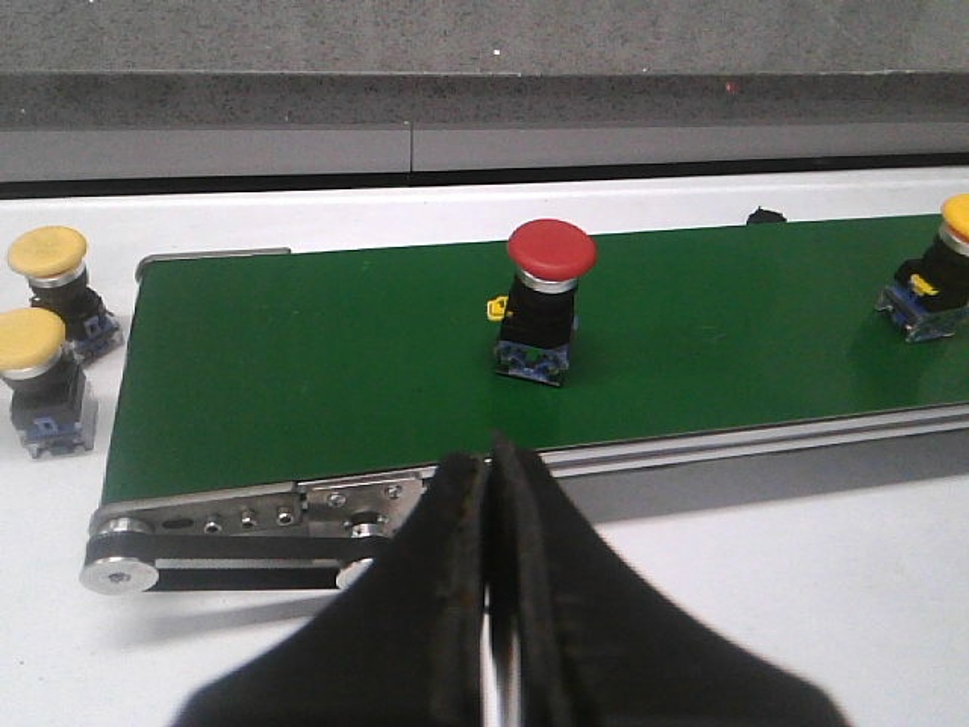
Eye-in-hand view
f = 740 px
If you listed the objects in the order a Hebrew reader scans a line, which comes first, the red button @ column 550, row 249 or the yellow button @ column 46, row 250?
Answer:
The red button.
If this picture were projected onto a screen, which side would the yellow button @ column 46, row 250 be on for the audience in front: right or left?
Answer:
Left.
